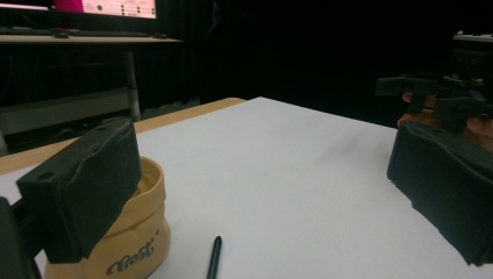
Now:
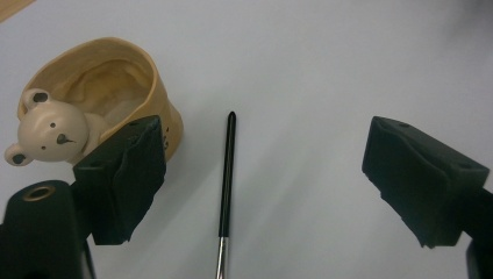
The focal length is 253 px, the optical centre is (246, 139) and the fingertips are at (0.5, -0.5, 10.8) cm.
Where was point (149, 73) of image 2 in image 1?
[154, 180]
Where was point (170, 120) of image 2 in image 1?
[161, 224]
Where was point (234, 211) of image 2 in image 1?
out of view
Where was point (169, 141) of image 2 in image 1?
[155, 247]
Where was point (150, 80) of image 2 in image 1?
[154, 183]
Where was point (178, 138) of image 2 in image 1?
[163, 253]
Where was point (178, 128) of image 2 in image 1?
[166, 238]
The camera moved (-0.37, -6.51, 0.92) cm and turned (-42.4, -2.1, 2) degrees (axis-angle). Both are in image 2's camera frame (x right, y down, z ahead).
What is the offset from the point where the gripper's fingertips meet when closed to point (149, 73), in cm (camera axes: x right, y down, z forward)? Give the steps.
Same point in image 1: (154, 180)
Lens distortion: small
Corrected for the turn = (154, 180) rotated by (42.4, 2.1, -2) degrees = (148, -22)
Disparity in y = -22 − 73 = -95 px
Pixels from centre = -22 − 139 = -161 px
Depth = (focal length × move down − pixels from centre × move ahead) ÷ disparity = (253 × (-6.51) − (-161) × 0.92) ÷ (-95) = (-1647.03 − (-148.12)) ÷ (-95) = -1498.91 ÷ (-95) = 15.8 cm
Right of the camera = (x − centre x) × depth ÷ focal length = (149 − 246) × 15.8 ÷ 253 = -6.1 cm
Down from the camera = (y − centre y) × depth ÷ focal length = (73 − 139) × 15.8 ÷ 253 = -4.1 cm
Offset = (right, down, depth) − fingertips = (-6.1, -4.1, 15.8) − (0.5, -0.5, 10.8) = (-6.6, -3.6, 5.0) cm
Would the fingertips close on that exact spot? no
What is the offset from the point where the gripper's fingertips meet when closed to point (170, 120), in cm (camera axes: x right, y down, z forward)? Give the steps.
Same point in image 1: (161, 224)
Lens distortion: small
Corrected for the turn = (161, 224) rotated by (42.4, 2.1, -2) degrees = (169, 30)
Disparity in y = 30 − 120 = -90 px
Pixels from centre = 30 − 139 = -109 px
Depth = (focal length × move down − pixels from centre × move ahead) ÷ disparity = (253 × (-6.51) − (-109) × 0.92) ÷ (-90) = (-1647.03 − (-100.28)) ÷ (-90) = -1546.75 ÷ (-90) = 17.2 cm
Right of the camera = (x − centre x) × depth ÷ focal length = (170 − 246) × 17.2 ÷ 253 = -5.2 cm
Down from the camera = (y − centre y) × depth ÷ focal length = (120 − 139) × 17.2 ÷ 253 = -1.3 cm
Offset = (right, down, depth) − fingertips = (-5.2, -1.3, 17.2) − (0.5, -0.5, 10.8) = (-5.7, -0.8, 6.4) cm
Would the fingertips close on that exact spot? no
